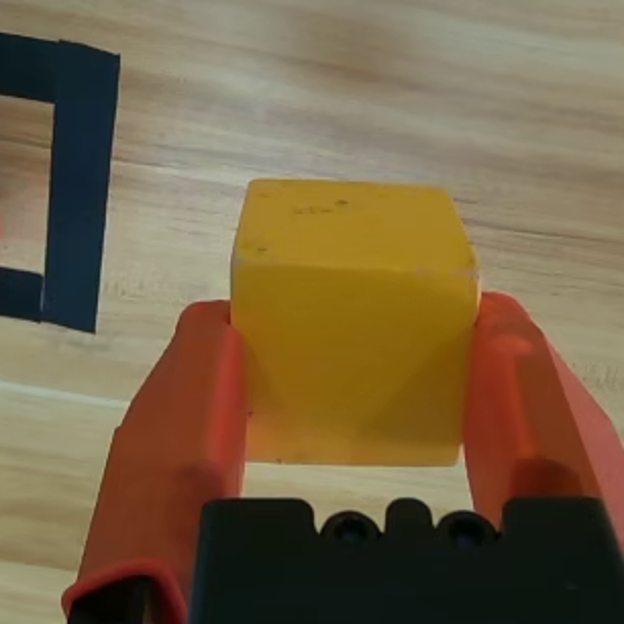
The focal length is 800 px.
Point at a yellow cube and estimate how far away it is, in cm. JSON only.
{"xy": [351, 272], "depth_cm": 12.8}
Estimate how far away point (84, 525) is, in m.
0.334
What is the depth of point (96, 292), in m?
0.289
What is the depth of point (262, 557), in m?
0.075
